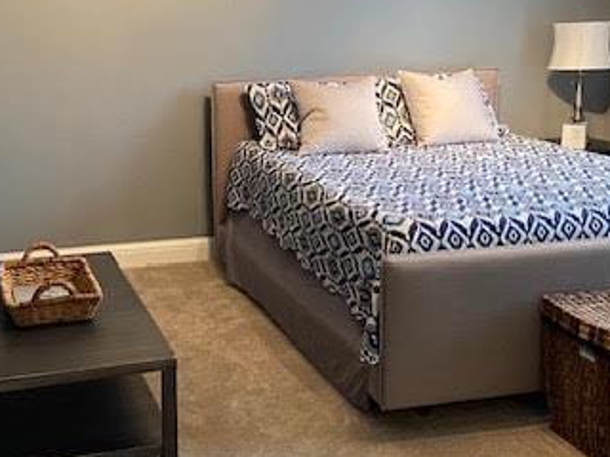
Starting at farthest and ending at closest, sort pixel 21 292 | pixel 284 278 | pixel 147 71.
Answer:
1. pixel 147 71
2. pixel 284 278
3. pixel 21 292

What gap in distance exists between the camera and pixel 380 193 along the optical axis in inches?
130

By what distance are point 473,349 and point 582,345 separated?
1.09 feet

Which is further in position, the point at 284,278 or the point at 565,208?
the point at 284,278

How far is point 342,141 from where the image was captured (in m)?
4.21

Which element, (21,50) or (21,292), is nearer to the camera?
(21,292)

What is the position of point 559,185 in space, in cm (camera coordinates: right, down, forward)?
(93, -16, 342)

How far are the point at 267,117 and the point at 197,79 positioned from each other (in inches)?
18.5

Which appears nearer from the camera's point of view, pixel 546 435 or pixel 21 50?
pixel 546 435

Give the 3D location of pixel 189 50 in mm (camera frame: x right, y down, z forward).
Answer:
(-582, -901, 4463)

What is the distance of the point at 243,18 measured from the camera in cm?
452

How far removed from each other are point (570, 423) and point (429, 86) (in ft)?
6.94

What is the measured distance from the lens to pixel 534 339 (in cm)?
298

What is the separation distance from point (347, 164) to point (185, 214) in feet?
3.72

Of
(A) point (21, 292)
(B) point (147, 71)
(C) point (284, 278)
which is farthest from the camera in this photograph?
(B) point (147, 71)

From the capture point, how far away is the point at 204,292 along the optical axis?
425cm

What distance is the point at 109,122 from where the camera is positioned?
440 cm

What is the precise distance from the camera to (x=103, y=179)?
4.45 meters

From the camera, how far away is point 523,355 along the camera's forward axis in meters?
2.99

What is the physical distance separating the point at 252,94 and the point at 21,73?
1.12 meters

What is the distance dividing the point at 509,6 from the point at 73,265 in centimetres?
307

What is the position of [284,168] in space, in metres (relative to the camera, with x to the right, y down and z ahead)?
(-0.09, -0.26, 3.83)

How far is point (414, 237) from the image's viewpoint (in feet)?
9.38
